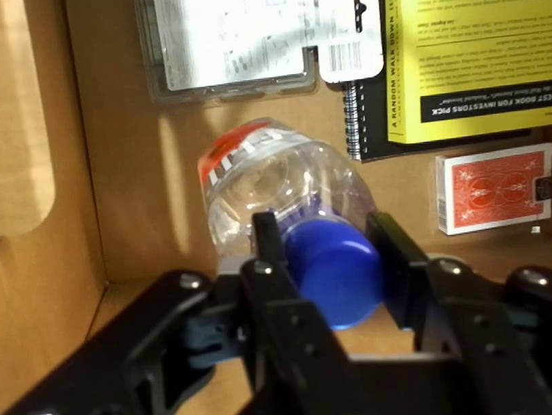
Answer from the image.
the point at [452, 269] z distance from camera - 13.0 centimetres
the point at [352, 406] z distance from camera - 7.5 centimetres
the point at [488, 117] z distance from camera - 38.8 centimetres
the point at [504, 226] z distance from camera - 44.5 centimetres
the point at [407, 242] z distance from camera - 14.6 centimetres
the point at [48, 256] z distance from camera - 25.8 centimetres
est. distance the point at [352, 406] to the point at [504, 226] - 41.4 centimetres
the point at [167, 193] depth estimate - 40.0 centimetres
